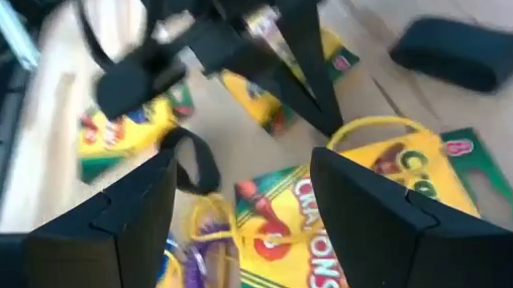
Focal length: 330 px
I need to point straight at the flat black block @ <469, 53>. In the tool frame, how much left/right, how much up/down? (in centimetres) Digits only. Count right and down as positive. (9.8, -3.0)
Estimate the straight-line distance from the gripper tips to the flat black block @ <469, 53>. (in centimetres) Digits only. 11.3
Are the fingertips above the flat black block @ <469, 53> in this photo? no
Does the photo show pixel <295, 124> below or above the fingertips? above
